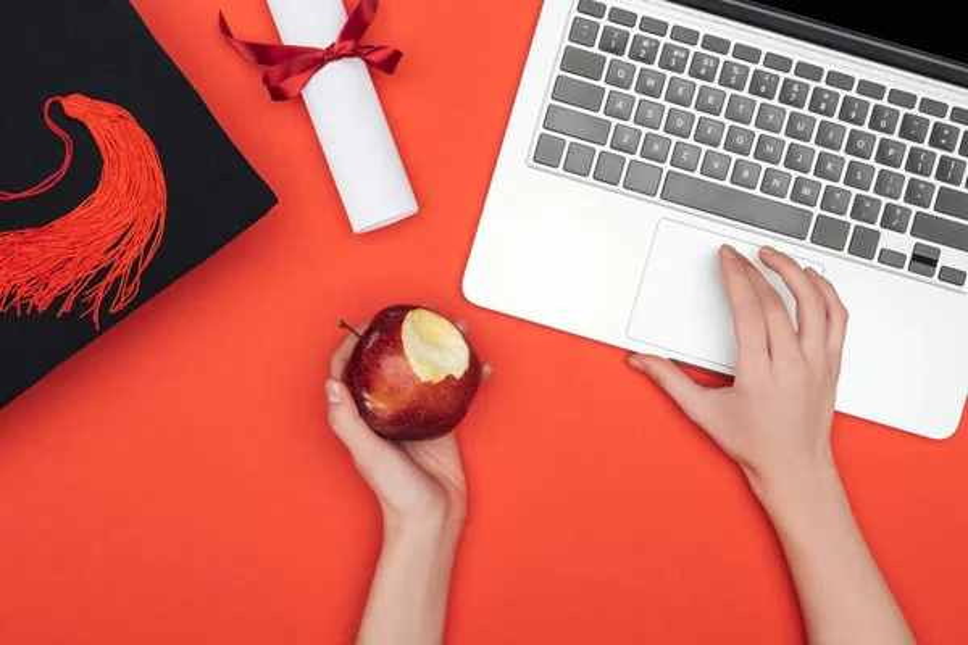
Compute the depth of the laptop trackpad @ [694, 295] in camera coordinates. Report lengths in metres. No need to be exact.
0.71 metres

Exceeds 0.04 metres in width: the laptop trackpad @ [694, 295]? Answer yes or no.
yes

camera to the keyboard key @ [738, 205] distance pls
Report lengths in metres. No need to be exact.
0.70 metres

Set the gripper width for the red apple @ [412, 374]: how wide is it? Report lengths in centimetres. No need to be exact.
8 centimetres

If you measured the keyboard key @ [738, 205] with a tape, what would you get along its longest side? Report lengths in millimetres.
90 millimetres

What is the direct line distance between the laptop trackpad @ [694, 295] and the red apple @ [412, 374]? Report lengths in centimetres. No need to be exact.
18 centimetres

